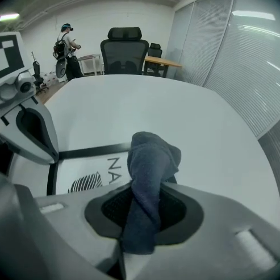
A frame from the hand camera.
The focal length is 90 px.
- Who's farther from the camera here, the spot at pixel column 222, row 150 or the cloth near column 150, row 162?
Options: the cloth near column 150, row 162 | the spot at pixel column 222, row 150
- the spot at pixel column 222, row 150
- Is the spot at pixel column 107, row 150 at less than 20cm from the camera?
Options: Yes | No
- Yes
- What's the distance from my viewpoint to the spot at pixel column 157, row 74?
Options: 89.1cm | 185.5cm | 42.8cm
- 185.5cm
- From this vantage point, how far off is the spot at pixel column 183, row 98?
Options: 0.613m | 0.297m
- 0.297m
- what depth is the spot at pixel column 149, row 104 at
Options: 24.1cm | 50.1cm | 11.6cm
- 24.1cm
